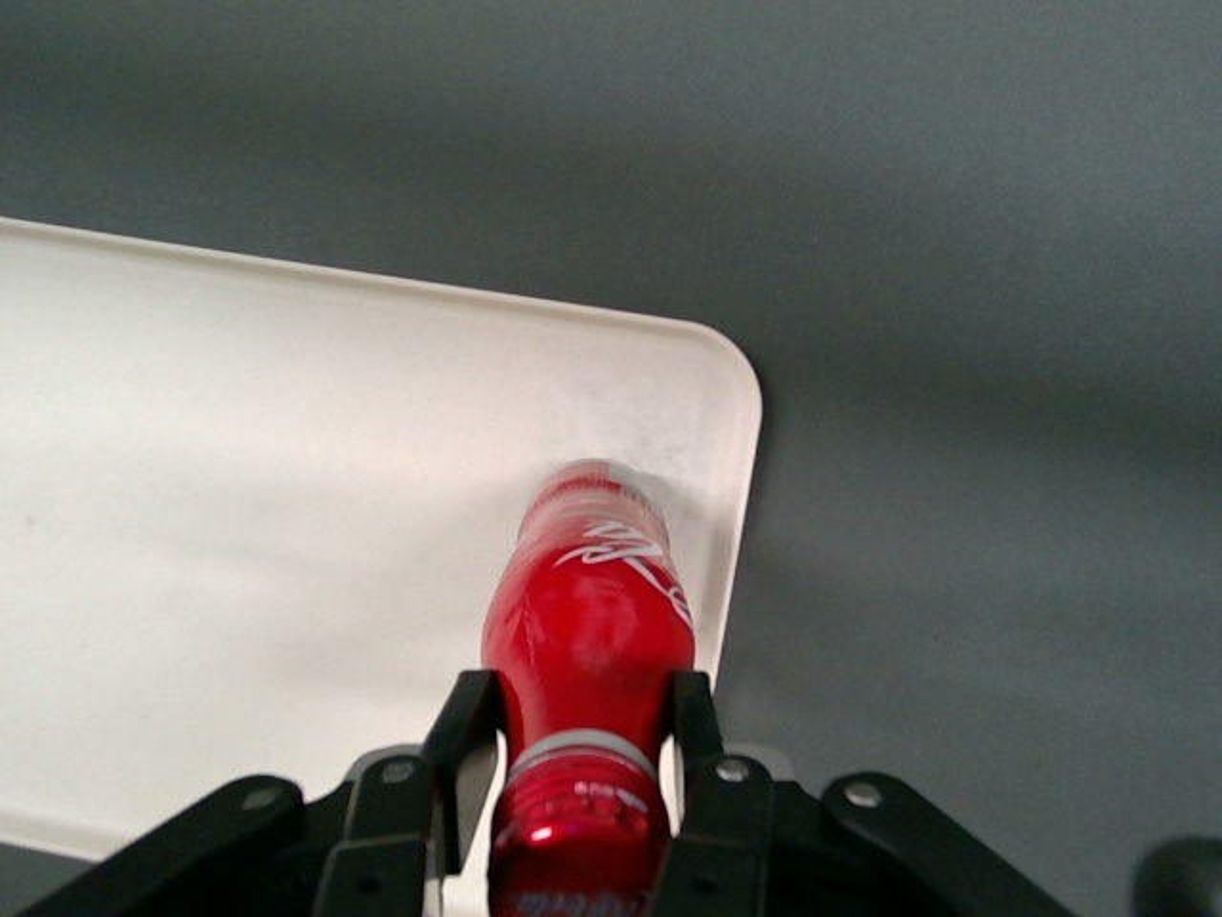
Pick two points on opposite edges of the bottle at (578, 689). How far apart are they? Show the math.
Physical span: about 3.2 cm
Endpoints: (501, 689), (669, 689)
Apparent span = 669 - 501 = 168 px
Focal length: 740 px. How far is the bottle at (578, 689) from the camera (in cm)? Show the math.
Depth = focal length * physical span / apparent span = 740 * 3.2 / 168 = 14.1 cm
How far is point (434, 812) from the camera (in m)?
0.105
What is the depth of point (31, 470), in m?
0.321
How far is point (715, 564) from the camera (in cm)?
30.4
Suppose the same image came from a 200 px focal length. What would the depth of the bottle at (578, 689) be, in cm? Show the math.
Depth = focal length * physical span / apparent span = 200 * 3.2 / 168 = 3.8 cm
